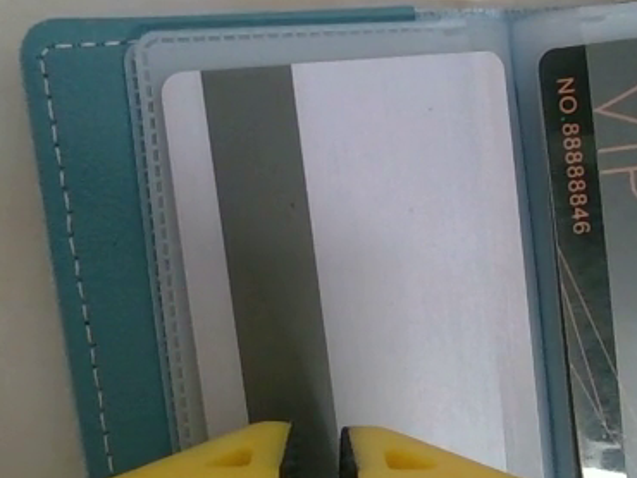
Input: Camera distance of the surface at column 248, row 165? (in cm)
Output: Around 9.1 cm
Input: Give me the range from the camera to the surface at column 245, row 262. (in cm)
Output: Around 9.3 cm
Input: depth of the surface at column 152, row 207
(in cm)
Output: Around 9.0 cm
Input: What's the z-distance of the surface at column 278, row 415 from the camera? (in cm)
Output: Around 9.5 cm
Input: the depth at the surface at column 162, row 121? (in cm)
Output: Around 8.9 cm
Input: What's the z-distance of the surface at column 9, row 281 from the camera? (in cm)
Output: Around 9.3 cm
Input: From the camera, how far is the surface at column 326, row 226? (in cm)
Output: Around 9.6 cm
